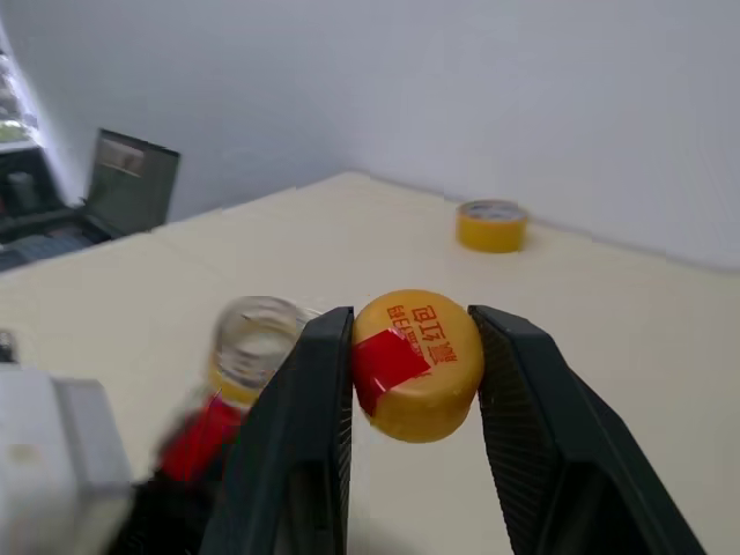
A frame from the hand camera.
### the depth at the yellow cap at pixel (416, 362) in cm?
8.3

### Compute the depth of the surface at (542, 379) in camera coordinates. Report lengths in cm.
6.9

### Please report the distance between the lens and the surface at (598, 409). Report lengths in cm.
6.6

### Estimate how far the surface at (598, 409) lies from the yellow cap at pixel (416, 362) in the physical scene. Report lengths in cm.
3.0

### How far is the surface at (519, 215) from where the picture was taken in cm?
59.6

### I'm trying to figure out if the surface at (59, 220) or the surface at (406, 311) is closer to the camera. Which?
surface at (406, 311)

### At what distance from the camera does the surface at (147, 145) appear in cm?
86.4

